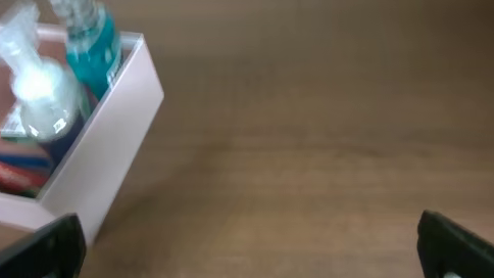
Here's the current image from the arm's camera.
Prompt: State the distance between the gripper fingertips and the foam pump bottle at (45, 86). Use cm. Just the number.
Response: 24

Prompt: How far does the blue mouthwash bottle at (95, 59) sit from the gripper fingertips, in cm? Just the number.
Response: 25

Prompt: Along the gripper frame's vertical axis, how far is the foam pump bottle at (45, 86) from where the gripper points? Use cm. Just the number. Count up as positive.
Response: -2

